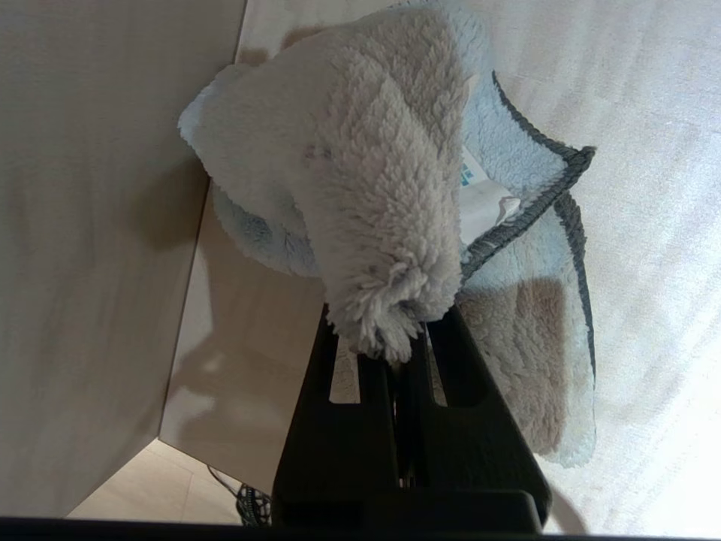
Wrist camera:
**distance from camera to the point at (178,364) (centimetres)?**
21.3 cm

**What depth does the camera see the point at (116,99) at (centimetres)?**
13.1 cm

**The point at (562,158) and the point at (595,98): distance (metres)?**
0.020 m

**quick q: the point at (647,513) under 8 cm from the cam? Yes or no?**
No

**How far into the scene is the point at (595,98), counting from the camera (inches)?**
5.9 in

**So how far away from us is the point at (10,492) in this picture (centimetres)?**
14.5 cm

